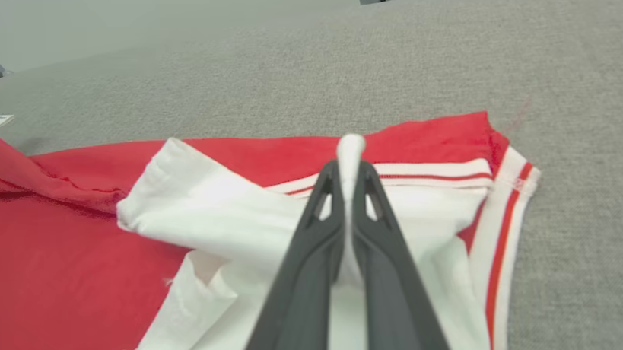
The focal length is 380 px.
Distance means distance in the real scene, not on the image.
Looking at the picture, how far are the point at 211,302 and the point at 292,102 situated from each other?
0.475 feet

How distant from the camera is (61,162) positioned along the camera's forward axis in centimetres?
25.2

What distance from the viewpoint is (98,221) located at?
0.22m

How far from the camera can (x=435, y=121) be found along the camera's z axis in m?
0.18

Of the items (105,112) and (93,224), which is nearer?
(93,224)

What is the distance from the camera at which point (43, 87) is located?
43.6 centimetres

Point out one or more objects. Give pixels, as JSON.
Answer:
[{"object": "white sleeve fabric", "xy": [351, 155]}]

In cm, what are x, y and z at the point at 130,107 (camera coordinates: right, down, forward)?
(-14.9, -5.6, 31.7)

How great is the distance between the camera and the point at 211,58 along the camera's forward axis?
0.35 meters

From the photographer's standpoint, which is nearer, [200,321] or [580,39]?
[200,321]

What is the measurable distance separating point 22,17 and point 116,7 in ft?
0.87

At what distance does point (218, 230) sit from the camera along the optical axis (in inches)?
5.69

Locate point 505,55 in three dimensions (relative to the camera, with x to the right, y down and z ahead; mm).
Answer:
(122, -75, 217)

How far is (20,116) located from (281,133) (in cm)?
31.5

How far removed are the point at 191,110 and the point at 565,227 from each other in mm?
247

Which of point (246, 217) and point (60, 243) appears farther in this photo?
point (60, 243)

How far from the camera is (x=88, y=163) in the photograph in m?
0.24

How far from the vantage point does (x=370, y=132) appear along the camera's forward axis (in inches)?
8.02
